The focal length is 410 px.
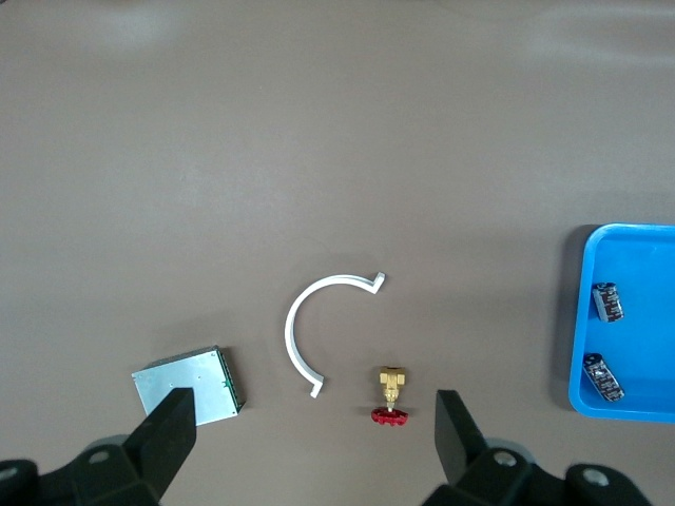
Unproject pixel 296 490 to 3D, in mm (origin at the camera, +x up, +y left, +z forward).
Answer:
(-355, 67, 617)

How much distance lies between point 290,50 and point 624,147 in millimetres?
463

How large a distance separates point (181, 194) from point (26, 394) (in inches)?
15.70

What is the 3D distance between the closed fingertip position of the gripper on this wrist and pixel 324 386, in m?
0.450

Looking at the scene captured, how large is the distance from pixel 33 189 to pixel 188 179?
23.2 centimetres

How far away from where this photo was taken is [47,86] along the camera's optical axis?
571 millimetres

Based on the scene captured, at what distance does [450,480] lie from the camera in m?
0.118

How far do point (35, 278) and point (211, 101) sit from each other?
37.3cm

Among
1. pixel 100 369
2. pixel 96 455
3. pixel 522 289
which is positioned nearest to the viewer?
pixel 96 455

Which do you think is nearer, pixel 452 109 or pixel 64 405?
pixel 452 109

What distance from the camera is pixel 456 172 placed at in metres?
0.552

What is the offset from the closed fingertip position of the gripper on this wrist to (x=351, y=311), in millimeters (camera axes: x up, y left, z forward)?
(-15, -26, 417)

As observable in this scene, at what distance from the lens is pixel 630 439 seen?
1.896 ft

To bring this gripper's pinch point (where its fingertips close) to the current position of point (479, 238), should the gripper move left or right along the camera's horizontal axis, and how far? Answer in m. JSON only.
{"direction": "right", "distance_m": 0.200}

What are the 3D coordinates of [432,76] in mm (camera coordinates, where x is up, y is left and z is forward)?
(240, -122, 540)

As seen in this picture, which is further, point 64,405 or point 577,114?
point 64,405

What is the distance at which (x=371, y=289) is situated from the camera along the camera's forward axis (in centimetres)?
55.1

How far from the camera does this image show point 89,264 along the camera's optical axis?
1.957ft

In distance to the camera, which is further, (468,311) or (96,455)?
(468,311)

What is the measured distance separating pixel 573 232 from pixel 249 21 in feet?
1.712

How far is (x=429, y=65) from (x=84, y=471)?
1.855ft

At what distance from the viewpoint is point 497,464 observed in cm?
10.2

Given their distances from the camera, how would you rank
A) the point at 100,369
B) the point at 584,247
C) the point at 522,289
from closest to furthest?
the point at 584,247
the point at 522,289
the point at 100,369

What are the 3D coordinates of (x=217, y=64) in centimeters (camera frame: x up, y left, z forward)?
(26.3, 16.8, 55.5)

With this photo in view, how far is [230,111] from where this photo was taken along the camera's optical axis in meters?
0.561

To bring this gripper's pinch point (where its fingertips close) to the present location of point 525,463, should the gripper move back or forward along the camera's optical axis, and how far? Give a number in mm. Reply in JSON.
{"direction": "back", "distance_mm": 61}

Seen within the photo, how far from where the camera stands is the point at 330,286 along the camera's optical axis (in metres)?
0.580
